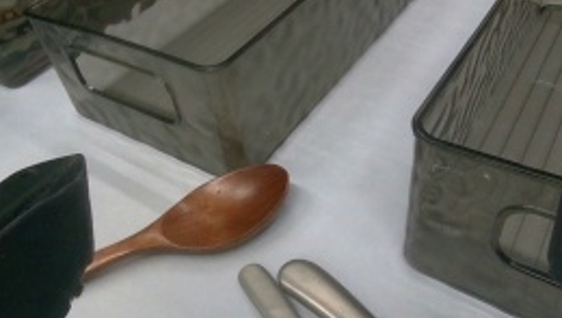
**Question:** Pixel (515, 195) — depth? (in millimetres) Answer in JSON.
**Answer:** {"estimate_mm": 146}

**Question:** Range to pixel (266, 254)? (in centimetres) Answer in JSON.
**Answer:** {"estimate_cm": 22.1}

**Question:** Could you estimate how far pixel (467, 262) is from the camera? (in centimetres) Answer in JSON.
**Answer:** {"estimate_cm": 18.0}

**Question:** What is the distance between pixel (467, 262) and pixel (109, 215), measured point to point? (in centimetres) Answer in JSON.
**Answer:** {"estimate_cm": 17.6}

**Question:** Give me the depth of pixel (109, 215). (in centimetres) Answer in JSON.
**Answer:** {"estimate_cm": 24.8}

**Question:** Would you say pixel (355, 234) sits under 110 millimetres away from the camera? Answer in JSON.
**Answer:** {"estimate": false}

